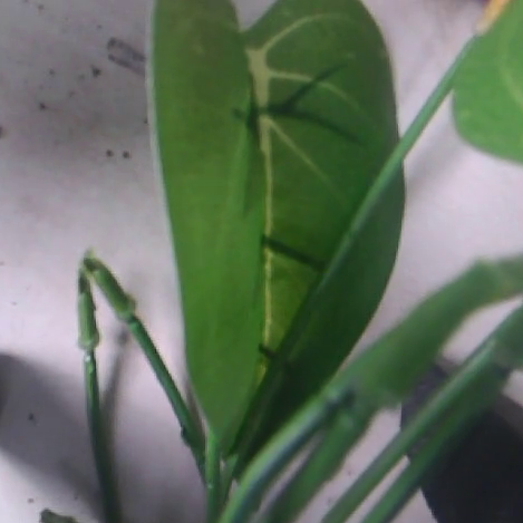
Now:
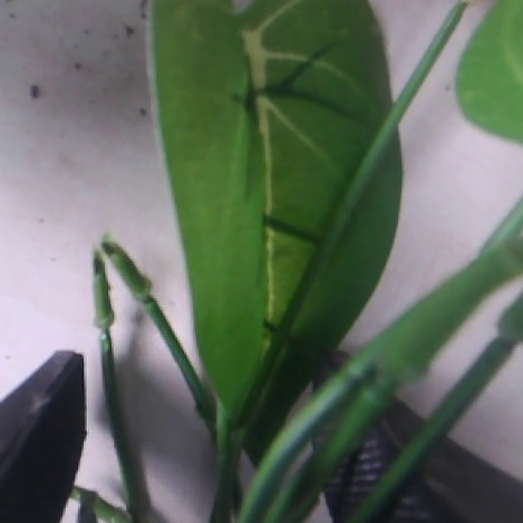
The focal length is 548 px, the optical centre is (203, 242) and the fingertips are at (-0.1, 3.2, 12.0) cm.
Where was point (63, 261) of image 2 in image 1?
[24, 304]
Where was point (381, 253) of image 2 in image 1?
[381, 281]
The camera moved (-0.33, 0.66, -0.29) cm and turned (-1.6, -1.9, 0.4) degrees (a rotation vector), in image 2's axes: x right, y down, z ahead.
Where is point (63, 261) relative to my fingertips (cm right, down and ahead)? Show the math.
In image 1: (24, 304)
Lens distortion: small
With the camera's turn undone = (24, 304) rotated by (1.6, 1.9, -0.4) degrees = (45, 289)
Shift in y = 289 − 261 = 28 px
Pixels from centre = 289 − 242 = 47 px
Depth = (focal length × move down − pixels from centre × move ahead) ÷ shift = (548 × 0.66 − 47 × (-0.29)) ÷ 28 = (361.68 − (-13.63)) ÷ 28 = 375.31 ÷ 28 = 13.4 cm
Right of the camera = (x − centre x) × depth ÷ focal length = (63 − 203) × 13.4 ÷ 548 = -3.4 cm
Down from the camera = (y − centre y) × depth ÷ focal length = (261 − 242) × 13.4 ÷ 548 = 0.5 cm
Offset = (right, down, depth) − fingertips = (-3.4, 0.5, 13.4) − (-0.1, 3.2, 12.0) = (-3.3, -2.7, 1.4) cm
Between the fingers? no
